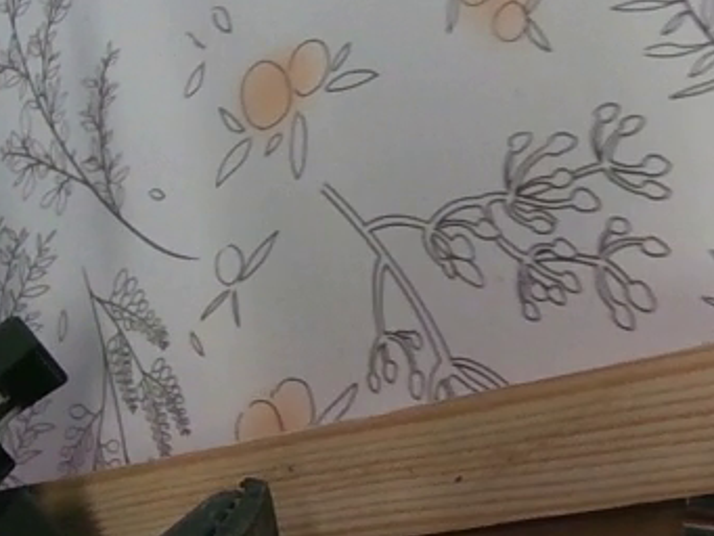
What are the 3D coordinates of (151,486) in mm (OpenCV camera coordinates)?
(-33, 36, 159)

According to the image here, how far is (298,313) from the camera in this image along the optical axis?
0.151 meters

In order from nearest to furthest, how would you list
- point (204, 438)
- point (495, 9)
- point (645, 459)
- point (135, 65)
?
1. point (645, 459)
2. point (495, 9)
3. point (204, 438)
4. point (135, 65)

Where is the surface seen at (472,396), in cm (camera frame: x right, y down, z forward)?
(1.7, 1.8, 12.9)

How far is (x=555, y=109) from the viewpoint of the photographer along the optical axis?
12.7cm

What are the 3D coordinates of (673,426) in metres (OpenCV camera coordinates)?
(0.039, 0.020, 0.110)

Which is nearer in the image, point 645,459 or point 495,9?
point 645,459

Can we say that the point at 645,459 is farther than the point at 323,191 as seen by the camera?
No

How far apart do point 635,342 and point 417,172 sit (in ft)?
0.142

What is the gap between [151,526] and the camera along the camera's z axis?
0.158 metres

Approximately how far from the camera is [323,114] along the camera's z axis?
0.500 ft

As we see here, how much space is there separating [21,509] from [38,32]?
0.112m

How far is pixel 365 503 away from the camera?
0.136m

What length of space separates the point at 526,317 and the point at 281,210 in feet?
0.162

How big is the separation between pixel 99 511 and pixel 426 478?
65 millimetres

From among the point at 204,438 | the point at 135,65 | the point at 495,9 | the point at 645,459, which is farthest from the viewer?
the point at 135,65

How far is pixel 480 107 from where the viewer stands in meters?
0.134

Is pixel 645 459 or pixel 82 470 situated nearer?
pixel 645 459

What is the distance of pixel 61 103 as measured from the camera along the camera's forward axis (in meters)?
0.195

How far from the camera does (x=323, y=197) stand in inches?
5.92

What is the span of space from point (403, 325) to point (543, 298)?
0.024 metres

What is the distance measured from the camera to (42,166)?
196 millimetres
